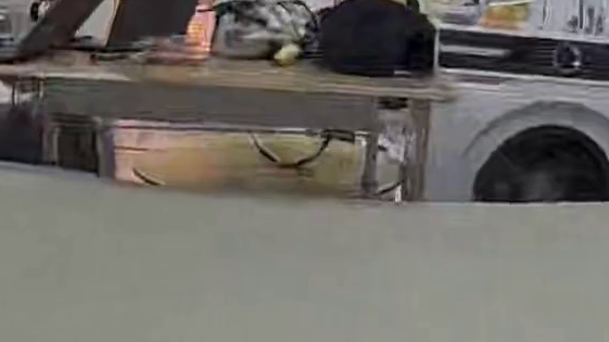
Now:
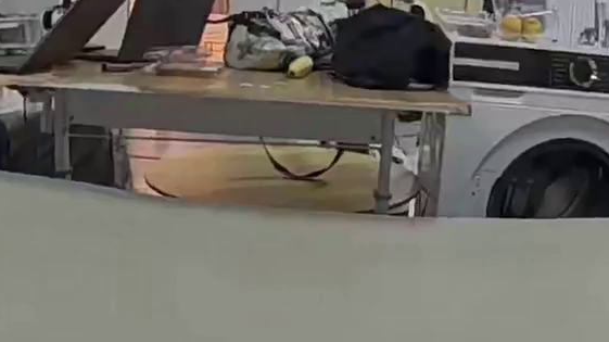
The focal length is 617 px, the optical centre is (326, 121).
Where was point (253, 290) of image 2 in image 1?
[241, 271]
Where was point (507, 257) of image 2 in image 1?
[500, 243]
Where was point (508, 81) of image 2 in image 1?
[493, 68]
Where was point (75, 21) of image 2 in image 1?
[63, 11]
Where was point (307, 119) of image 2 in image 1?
[294, 108]
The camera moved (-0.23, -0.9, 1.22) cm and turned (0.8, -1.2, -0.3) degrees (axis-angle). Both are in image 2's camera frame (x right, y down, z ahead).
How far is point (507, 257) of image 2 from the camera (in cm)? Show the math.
Same point in image 1: (500, 243)
Lens distortion: too large to triangulate
Depth by eye: about 80.2 cm
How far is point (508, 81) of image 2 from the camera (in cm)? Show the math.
Same point in image 1: (493, 68)
Lens distortion: small
With the camera's turn undone = (493, 68) rotated by (-0.8, 1.2, 0.3) degrees = (507, 77)
Disparity in y = 77 - 81 = -4 px, too small to triangulate
Depth by eye: about 127.8 cm
